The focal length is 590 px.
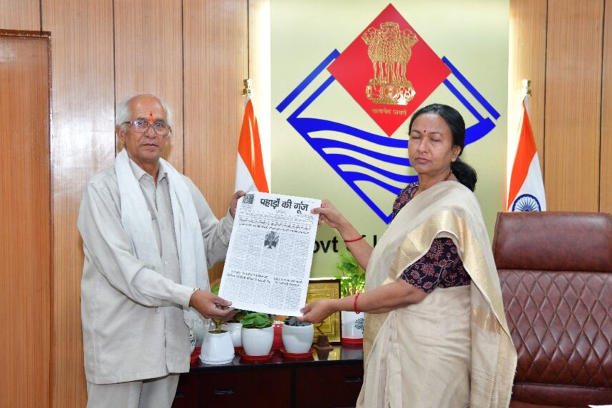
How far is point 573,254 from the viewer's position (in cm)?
267

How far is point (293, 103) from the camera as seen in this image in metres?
3.25

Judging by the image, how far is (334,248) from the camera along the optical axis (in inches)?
131

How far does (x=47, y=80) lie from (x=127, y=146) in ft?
3.29

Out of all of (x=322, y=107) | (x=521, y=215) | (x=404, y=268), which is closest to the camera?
(x=404, y=268)

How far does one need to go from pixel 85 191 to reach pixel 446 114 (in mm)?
1414

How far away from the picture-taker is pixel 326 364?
9.39ft

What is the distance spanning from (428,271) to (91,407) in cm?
140

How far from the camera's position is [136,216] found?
7.50 feet

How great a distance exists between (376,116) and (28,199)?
1961 mm

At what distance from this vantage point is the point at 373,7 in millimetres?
3326

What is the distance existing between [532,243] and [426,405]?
108cm

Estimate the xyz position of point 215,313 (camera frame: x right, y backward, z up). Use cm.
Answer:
(-34, -218, -41)

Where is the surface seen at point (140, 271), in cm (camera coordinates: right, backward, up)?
(-62, -220, -26)

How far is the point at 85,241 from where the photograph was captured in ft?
7.63

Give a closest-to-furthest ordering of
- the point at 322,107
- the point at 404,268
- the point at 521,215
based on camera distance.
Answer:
the point at 404,268
the point at 521,215
the point at 322,107

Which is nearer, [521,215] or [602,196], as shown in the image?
[521,215]

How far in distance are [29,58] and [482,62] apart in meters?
2.50

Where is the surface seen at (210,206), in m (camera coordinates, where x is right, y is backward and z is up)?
(-0.52, -3.21, -0.02)

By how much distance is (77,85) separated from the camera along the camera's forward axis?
3013 millimetres

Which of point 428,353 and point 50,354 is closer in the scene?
point 428,353

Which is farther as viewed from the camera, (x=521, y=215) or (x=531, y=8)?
(x=531, y=8)

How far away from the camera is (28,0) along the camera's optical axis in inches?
116
